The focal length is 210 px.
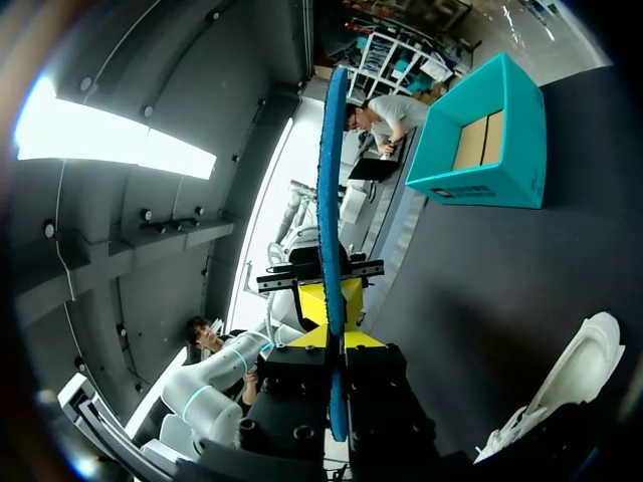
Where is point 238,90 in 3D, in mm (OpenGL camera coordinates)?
(-1860, 2947, -2839)

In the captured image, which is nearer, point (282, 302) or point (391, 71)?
point (282, 302)

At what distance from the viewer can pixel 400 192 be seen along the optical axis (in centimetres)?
112.8

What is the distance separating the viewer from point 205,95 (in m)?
2.128

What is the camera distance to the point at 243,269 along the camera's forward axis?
15.655ft

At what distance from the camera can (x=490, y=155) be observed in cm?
39.0

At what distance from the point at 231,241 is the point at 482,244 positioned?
200.97 inches

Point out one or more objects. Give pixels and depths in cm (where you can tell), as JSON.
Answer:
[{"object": "box", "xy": [487, 141], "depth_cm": 40.3}, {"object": "insole", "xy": [331, 192], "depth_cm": 8.8}, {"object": "shoe", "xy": [578, 367]}]

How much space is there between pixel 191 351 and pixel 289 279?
17.925ft

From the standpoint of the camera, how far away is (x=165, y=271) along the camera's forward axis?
9.487ft

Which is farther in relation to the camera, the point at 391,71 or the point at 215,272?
the point at 215,272

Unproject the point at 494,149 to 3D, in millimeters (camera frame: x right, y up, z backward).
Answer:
(393, 245, -376)

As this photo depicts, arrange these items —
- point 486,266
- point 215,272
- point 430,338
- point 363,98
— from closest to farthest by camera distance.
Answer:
point 486,266 → point 430,338 → point 363,98 → point 215,272

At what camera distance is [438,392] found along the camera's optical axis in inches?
12.87

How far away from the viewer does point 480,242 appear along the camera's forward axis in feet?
1.262

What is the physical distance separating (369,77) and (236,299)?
5.951 metres

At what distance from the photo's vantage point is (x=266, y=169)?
4.307 m

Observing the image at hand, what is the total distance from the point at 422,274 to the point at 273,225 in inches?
173.38
